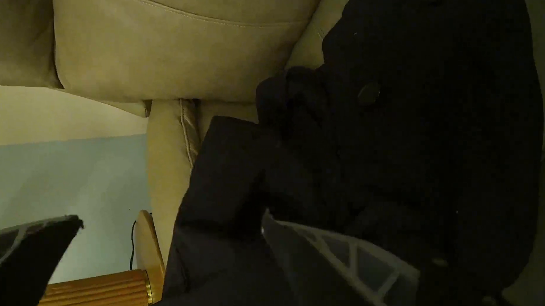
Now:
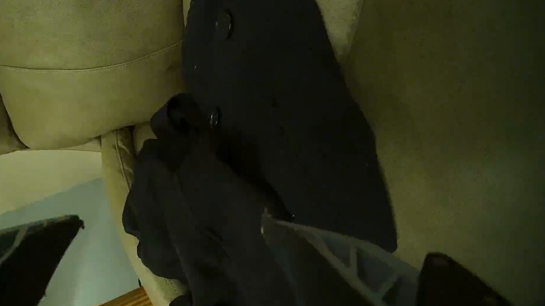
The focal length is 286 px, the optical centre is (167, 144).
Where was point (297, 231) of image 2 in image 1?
on the gripper
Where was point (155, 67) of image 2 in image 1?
[269, 40]
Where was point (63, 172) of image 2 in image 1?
[67, 121]
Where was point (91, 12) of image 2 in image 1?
out of view
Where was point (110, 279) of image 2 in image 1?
[91, 246]
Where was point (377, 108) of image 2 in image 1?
out of view
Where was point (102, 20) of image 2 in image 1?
out of view
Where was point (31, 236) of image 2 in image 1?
on the gripper
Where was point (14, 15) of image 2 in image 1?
out of view
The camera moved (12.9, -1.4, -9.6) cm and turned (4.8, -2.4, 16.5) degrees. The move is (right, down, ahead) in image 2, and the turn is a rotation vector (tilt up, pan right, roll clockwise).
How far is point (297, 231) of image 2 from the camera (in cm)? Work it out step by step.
Same point in image 1: it moves with the camera, so can't triangulate
Estimated depth ≈ 8.8 cm
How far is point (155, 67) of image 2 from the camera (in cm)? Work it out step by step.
Same point in image 1: (269, 40)
Lens distortion: small
Corrected for the turn = (269, 40) rotated by (-4.8, 2.4, -16.5) degrees = (249, 39)
Disparity in x = 249 - 155 = 94 px
Pixels from centre = 249 - 167 = 82 px
Depth = (focal length * move right - pixels from centre * move ahead) / disparity = (286 * 12.9 - 82 * (-9.6)) / 94 = (3689.4 - (-787.2)) / 94 = 4476.6 / 94 = 47.6 cm
